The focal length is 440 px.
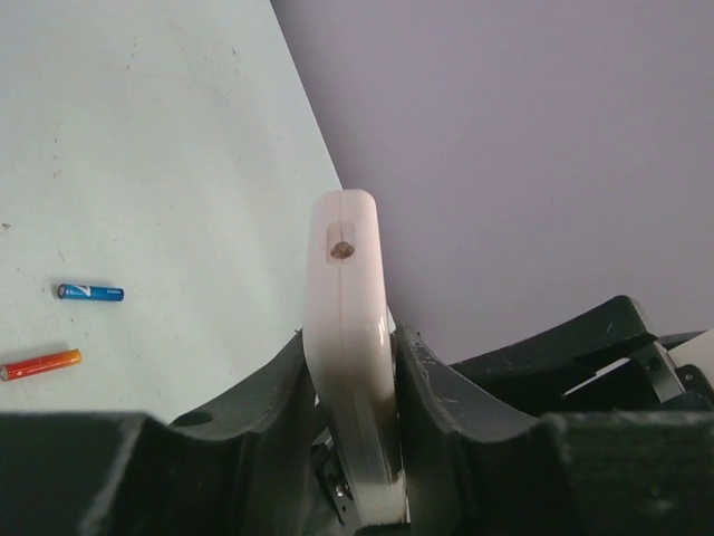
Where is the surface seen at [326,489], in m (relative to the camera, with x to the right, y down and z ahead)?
(-0.037, 0.234, 0.465)

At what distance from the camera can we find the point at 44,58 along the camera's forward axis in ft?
1.13

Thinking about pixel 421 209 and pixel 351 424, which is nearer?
pixel 351 424

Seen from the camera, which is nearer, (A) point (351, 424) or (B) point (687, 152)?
(A) point (351, 424)

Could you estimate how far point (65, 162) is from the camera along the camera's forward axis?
0.33 meters

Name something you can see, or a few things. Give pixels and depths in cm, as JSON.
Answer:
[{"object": "remote control", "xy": [348, 336], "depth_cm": 8.2}]

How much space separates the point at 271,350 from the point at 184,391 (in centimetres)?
12.1

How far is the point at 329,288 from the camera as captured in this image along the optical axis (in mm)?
87

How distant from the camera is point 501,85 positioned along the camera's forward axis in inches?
26.96

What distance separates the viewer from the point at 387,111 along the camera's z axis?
761 millimetres

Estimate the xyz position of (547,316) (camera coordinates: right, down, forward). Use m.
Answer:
(0.308, 0.074, 0.716)

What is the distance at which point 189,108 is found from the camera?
474mm

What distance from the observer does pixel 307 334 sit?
8.5cm

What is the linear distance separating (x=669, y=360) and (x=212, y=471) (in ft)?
0.60

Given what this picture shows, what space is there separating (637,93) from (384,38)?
0.40m

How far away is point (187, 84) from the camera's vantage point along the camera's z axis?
1.591 ft

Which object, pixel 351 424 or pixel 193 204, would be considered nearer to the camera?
pixel 351 424
